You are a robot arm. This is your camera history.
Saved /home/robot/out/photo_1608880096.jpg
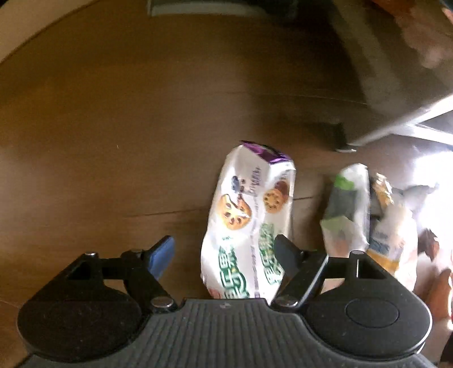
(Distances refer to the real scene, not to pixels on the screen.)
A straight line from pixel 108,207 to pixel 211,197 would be 11.0 centimeters long.
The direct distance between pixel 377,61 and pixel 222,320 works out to 29.6 centimeters.
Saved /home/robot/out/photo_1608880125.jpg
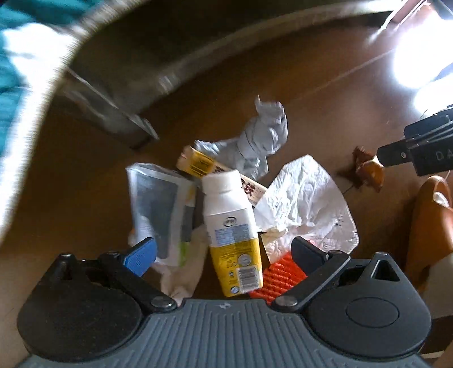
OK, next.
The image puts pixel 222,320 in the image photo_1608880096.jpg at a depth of 5.2 centimeters.
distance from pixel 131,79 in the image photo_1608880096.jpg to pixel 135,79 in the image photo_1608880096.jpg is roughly 0.6 centimeters
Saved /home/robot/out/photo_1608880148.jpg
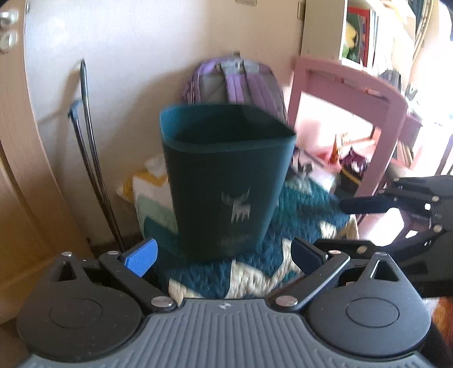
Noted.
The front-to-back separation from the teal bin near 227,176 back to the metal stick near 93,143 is 22.5 centimeters.
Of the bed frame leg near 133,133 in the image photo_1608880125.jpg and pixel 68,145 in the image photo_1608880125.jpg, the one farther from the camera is pixel 68,145 in the image photo_1608880125.jpg.
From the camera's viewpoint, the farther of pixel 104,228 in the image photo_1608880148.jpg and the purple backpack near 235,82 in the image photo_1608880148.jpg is pixel 104,228 in the image photo_1608880148.jpg.
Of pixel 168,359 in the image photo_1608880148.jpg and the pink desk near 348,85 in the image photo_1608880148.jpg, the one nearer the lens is pixel 168,359 in the image photo_1608880148.jpg.
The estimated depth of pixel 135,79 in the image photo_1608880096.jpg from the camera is 21.4 centimeters.
